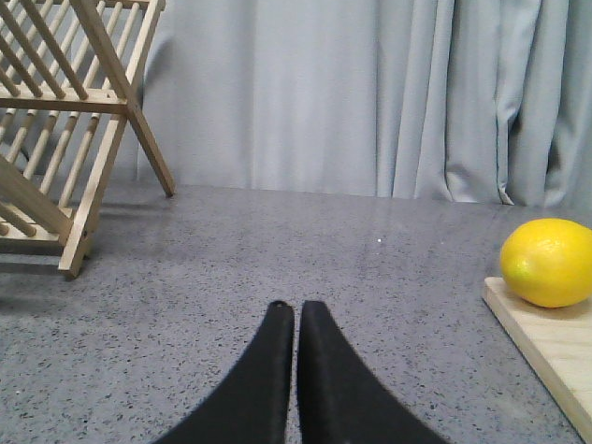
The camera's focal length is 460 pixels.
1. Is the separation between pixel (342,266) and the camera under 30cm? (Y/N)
N
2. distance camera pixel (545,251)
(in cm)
32.7cm
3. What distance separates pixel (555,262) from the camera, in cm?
32.2cm
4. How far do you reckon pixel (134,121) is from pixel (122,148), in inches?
8.9in
